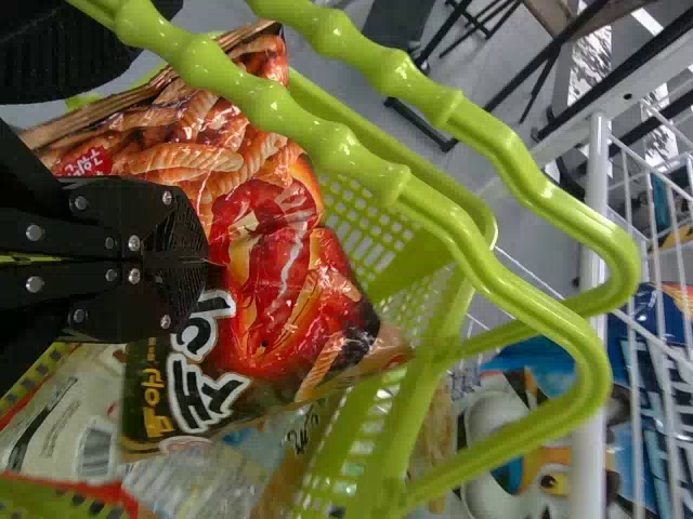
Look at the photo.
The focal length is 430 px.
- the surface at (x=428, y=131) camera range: 175 cm
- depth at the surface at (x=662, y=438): 29 cm
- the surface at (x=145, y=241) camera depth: 14 cm
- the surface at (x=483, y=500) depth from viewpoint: 33 cm
